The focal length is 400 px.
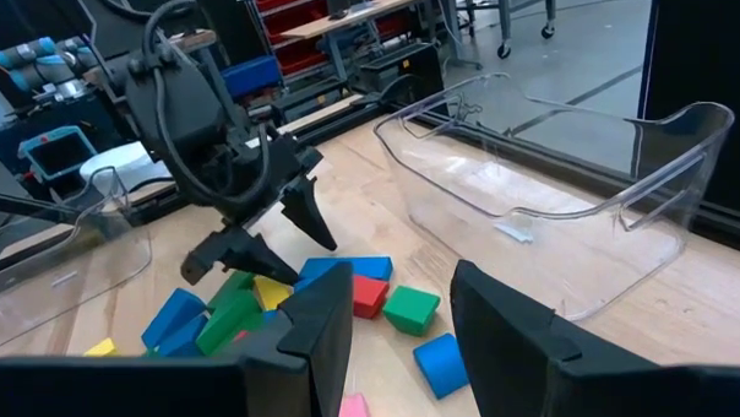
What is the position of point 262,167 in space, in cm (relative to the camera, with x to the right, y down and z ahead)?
(-9.1, -3.5, 33.9)

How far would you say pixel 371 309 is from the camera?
0.330 meters

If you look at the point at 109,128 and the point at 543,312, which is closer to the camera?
the point at 543,312

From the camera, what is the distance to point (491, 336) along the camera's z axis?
80mm

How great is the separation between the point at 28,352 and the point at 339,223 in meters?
0.371

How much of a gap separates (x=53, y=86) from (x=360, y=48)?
225.1 centimetres

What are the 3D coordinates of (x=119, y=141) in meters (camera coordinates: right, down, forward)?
(-1.489, -0.397, 2.350)

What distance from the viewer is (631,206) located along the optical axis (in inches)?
9.18

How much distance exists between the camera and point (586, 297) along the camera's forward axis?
0.963ft

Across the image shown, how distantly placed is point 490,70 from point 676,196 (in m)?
3.305

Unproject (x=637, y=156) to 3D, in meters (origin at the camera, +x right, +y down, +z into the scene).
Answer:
(0.232, -0.045, 0.342)

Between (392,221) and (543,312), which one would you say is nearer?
(543,312)

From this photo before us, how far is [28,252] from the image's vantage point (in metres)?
0.657

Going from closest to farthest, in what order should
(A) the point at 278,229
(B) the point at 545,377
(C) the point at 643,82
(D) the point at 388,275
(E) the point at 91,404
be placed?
(E) the point at 91,404 → (B) the point at 545,377 → (D) the point at 388,275 → (A) the point at 278,229 → (C) the point at 643,82

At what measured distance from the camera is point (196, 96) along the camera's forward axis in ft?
0.984

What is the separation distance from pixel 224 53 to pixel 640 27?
356.0 cm

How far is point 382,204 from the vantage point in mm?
488

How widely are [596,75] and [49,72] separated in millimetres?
3330

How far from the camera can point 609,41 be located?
9.972 ft

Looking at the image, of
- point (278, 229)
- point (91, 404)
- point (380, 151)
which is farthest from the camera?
point (380, 151)

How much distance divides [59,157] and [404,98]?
2342 millimetres

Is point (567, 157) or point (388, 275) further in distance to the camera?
point (567, 157)

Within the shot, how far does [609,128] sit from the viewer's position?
0.356m
